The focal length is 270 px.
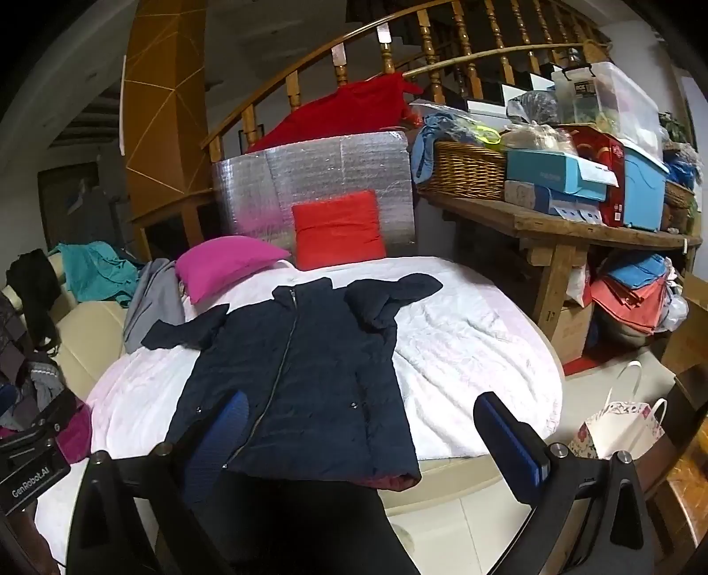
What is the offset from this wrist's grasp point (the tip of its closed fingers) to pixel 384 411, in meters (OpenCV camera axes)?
(0.040, 0.124, 0.284)

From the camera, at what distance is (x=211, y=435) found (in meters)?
0.077

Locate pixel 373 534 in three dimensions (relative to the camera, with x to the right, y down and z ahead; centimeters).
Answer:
(1.7, 26.8, 24.4)

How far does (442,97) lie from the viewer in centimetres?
109.5

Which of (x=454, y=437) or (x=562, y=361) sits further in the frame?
(x=562, y=361)

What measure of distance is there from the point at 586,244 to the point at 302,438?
37.77 inches

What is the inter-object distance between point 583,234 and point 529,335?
374 millimetres

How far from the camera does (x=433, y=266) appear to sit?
3.268 feet

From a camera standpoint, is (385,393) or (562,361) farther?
(562,361)

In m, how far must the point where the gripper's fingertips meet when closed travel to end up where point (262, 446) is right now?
0.304

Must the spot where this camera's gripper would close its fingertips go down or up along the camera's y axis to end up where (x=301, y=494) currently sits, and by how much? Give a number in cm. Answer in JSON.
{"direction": "down", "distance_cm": 20.6}

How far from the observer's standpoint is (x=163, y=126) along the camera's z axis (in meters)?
0.817

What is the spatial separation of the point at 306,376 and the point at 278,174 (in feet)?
3.663

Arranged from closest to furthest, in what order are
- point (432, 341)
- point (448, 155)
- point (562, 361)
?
point (432, 341) < point (448, 155) < point (562, 361)

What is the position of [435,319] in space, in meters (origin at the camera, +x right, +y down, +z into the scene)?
(0.192, 0.021, 0.663)

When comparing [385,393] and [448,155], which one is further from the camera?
[448,155]

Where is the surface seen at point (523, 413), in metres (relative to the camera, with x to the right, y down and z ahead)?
(0.302, 0.189, 0.408)

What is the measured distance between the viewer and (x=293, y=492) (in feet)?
0.978

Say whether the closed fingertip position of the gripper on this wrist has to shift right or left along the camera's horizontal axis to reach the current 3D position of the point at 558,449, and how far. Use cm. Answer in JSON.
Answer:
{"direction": "right", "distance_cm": 6.4}

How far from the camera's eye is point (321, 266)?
1.142 meters

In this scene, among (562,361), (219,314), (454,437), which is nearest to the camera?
(454,437)

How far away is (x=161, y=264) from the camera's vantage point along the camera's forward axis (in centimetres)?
92.2

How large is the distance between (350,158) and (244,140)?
925mm

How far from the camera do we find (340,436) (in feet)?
1.192

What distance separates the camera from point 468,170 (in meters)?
0.833

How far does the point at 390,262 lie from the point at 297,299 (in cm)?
46.9

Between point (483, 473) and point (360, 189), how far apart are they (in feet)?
4.185
